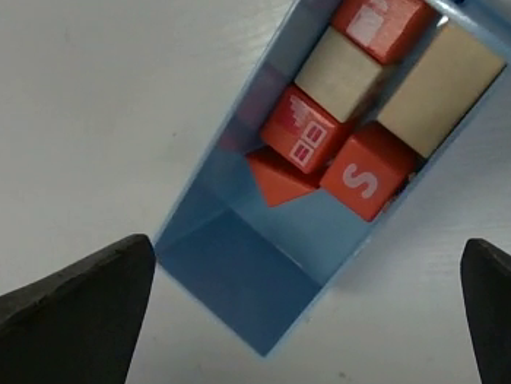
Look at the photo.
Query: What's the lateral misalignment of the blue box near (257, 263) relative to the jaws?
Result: 30 millimeters to the left
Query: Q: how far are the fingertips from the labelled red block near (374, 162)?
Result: 104 millimeters
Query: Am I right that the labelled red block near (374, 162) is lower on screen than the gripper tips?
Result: no
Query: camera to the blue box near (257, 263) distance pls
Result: 294 millimeters
